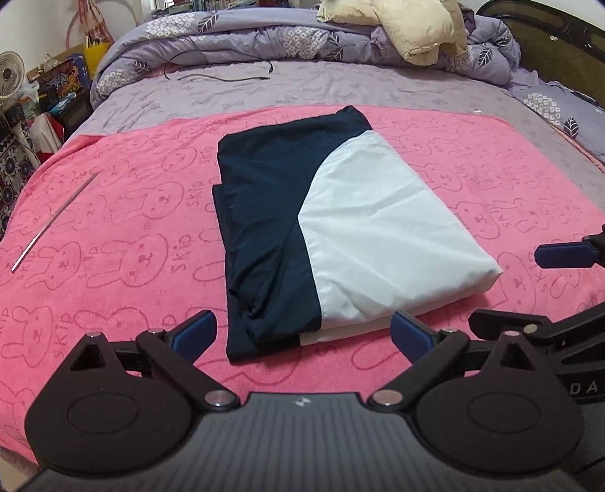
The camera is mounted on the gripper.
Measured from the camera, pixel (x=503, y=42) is 783mm away.
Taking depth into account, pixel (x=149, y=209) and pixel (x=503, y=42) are 1459mm apart.
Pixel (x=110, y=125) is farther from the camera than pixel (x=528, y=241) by 282mm.
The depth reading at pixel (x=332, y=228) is 236mm.
